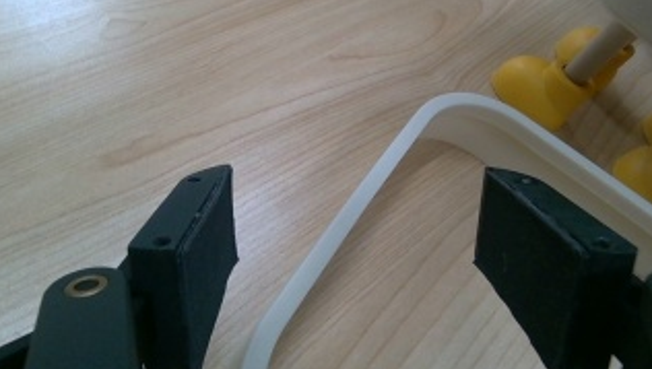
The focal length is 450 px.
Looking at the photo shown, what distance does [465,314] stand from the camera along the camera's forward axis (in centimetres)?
17.0

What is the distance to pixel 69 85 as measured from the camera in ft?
0.543

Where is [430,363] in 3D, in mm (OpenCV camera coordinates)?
(36, 61, 155)

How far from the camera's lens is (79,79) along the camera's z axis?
0.168 metres

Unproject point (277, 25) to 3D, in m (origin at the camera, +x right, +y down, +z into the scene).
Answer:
(-0.024, -0.079, 0.219)

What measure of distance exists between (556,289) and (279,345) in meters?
0.091

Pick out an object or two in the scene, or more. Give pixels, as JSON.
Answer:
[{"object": "white handle", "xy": [335, 236]}]

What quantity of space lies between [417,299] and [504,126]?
0.083 metres

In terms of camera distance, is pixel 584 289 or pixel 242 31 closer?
pixel 584 289

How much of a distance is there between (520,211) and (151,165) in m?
0.124

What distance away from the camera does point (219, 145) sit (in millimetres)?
173

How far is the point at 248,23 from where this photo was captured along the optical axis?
21.4 centimetres

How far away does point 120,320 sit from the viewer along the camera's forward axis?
0.198 ft

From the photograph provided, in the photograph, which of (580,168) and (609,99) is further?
(609,99)

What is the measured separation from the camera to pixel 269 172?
0.571 ft

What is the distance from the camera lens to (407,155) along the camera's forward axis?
202 mm

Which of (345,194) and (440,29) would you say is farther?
(440,29)

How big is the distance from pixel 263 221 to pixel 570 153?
0.128 meters
